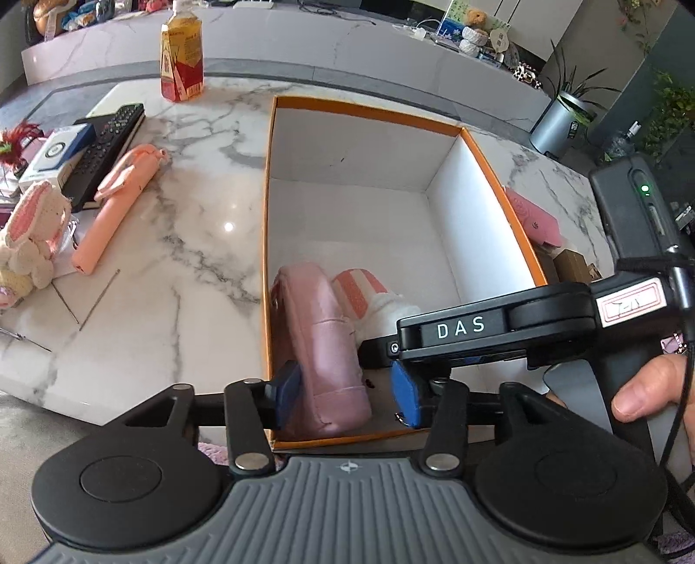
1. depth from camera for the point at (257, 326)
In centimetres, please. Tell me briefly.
The point at (257, 326) is at a depth of 27.9 centimetres.
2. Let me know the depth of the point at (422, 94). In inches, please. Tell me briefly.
The range from the camera to the point at (422, 94) is 60.3 inches.
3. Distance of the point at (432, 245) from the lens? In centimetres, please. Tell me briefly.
The camera is separated from the point at (432, 245) by 37.3 centimetres.
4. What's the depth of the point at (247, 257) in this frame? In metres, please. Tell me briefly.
Looking through the camera, the point at (247, 257) is about 0.309 metres away.
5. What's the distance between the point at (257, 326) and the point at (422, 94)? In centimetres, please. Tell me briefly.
As the crow flies, the point at (257, 326) to the point at (422, 94) is 174.8 centimetres.
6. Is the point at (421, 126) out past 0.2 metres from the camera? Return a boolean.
True
